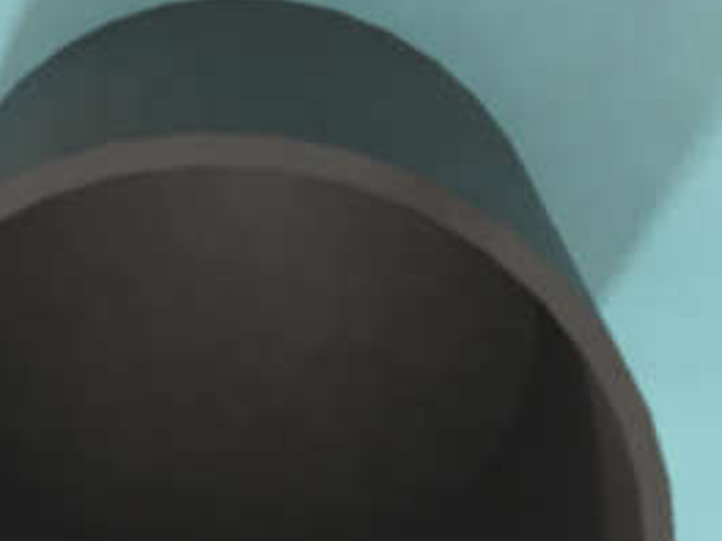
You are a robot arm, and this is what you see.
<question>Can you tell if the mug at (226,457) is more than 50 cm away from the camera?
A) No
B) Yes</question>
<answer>A)</answer>
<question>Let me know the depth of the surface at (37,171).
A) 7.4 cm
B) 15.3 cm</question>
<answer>B)</answer>
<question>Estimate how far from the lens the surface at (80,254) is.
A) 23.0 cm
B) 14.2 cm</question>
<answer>A)</answer>
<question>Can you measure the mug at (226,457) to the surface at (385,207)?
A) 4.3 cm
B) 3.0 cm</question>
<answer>A)</answer>
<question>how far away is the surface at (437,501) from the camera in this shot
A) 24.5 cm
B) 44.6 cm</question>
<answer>A)</answer>
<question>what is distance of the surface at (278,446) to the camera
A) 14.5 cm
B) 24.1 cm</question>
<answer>B)</answer>
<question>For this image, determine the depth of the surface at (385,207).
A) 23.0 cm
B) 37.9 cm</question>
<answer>A)</answer>
